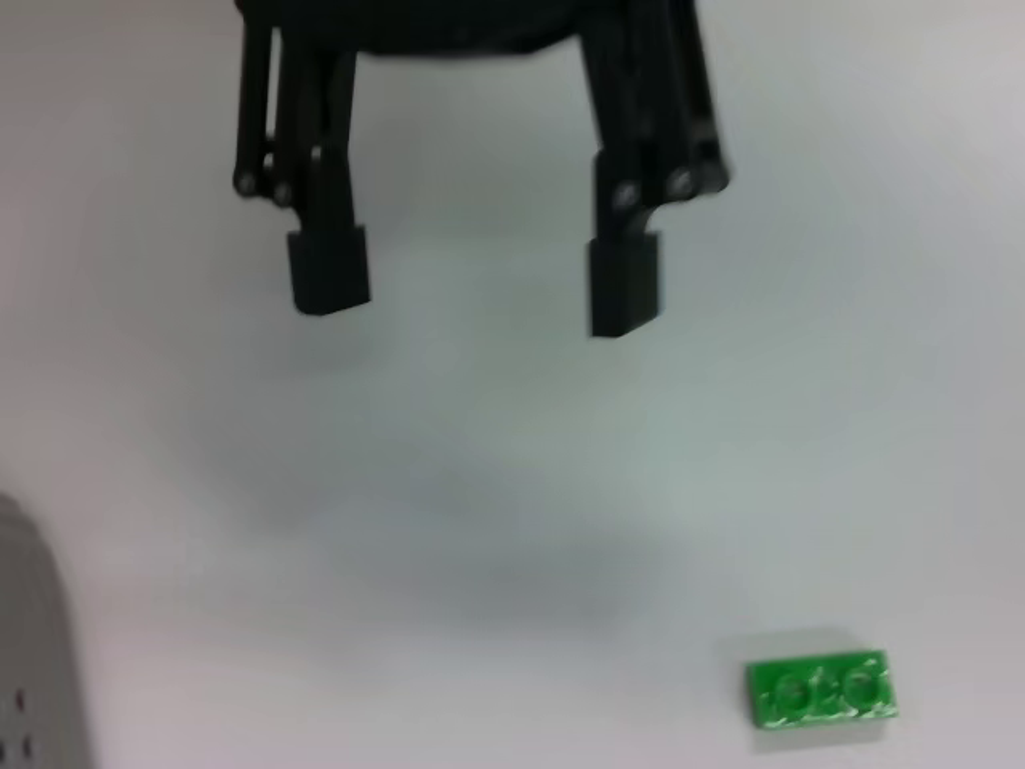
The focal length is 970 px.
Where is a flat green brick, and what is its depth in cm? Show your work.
Location: (820, 694)
Endpoints: (747, 697), (891, 682)
Size in the image = √((891 − 747)² + (697 − 682)²) = 145 px
Real size ≈ 3.3 cm
Depth = focal length × real size / size in the image = 970 × 3.3 / 145 = 22.1 cm
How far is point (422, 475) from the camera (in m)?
0.262
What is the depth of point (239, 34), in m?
0.304
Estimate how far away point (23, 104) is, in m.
0.302
